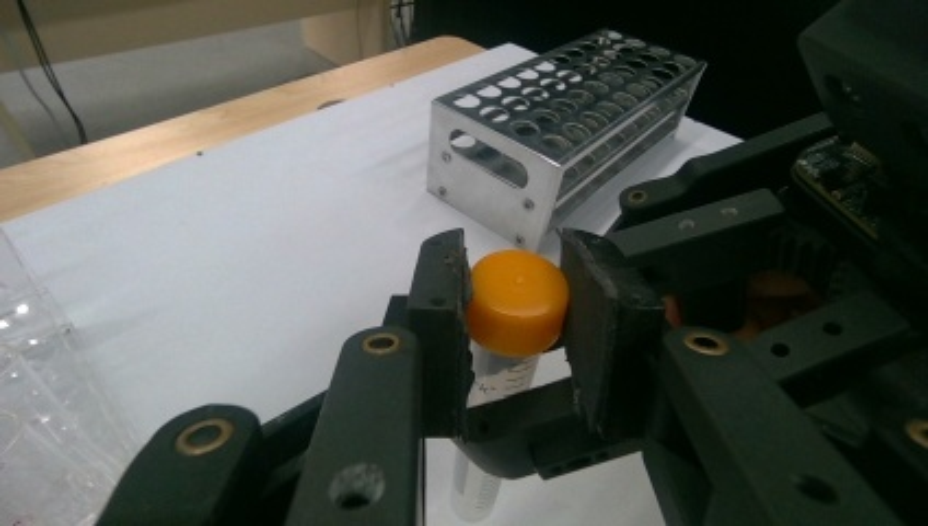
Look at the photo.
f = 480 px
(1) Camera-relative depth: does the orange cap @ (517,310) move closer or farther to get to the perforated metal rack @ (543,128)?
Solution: Farther
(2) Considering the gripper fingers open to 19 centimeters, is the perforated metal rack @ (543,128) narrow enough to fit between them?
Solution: Yes
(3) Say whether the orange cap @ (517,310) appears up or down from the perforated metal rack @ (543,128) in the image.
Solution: Down
